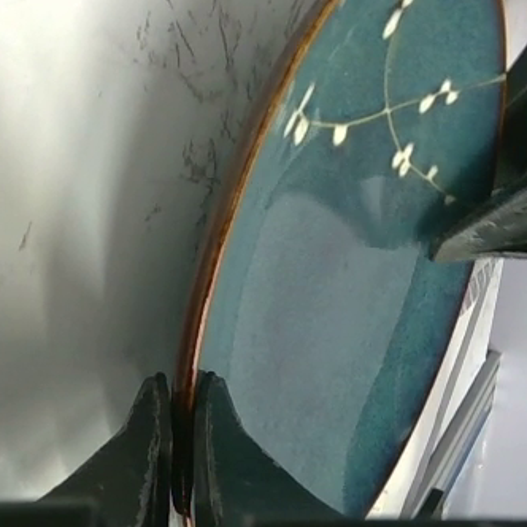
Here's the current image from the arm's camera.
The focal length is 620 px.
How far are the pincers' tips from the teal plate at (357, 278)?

around 10.8 cm

